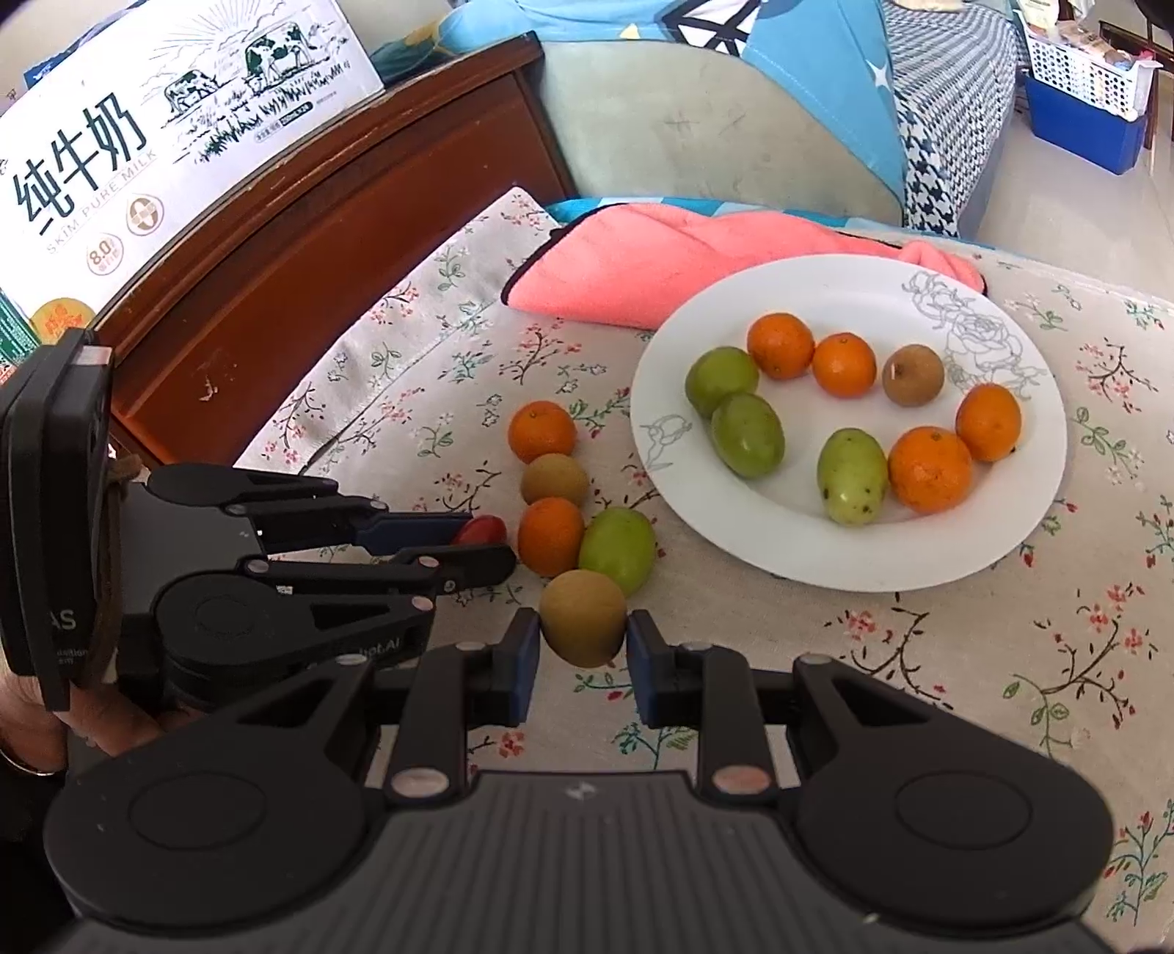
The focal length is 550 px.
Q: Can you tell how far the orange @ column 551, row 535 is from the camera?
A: 21.3 cm
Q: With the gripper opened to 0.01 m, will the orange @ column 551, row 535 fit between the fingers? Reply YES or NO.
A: NO
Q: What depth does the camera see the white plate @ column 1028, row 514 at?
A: 15.3 cm
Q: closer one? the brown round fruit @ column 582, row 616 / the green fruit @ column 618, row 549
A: the brown round fruit
